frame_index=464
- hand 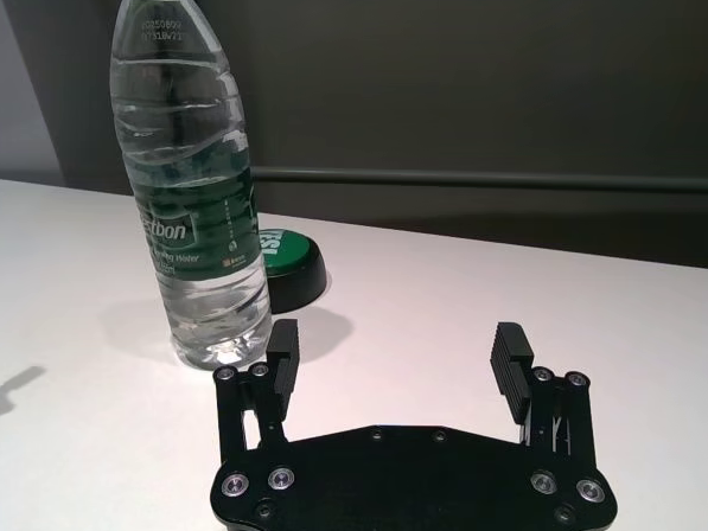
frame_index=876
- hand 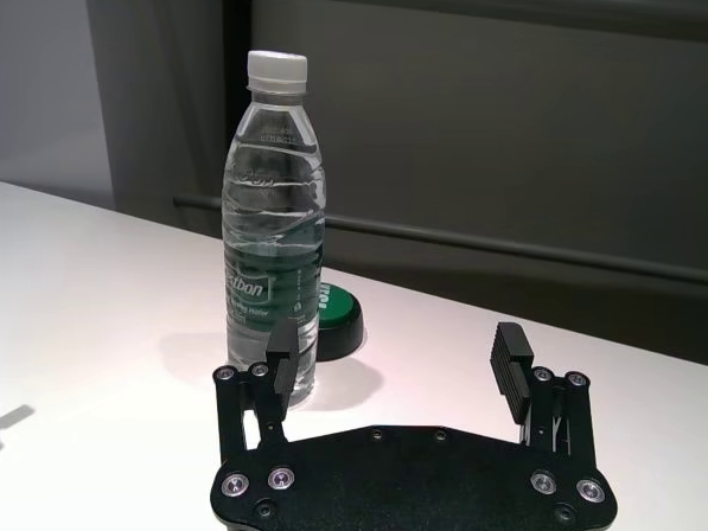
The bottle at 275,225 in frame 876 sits 255 mm from the camera.
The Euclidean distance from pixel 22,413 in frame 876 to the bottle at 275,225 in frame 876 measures 208 mm.
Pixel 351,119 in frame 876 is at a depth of 897 mm.
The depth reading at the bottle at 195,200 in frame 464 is 228 mm.
